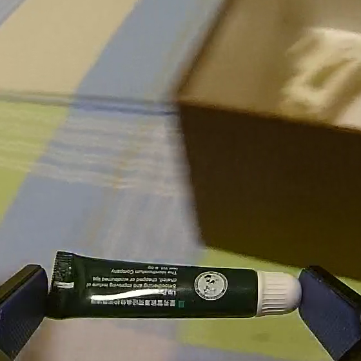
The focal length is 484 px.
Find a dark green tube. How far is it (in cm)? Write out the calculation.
Pixel: (175, 286)
Edges: (173, 319), (178, 265)
Span in the image = sqrt((178 - 173)^2 + (319 - 265)^2) = 54 px
Real span ≈ 1.6 cm
Depth = focal length * real span / span in the image = 484 * 1.6 / 54 = 14.3 cm
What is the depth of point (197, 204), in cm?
25.7
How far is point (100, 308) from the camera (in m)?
0.133
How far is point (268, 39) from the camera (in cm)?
37.4
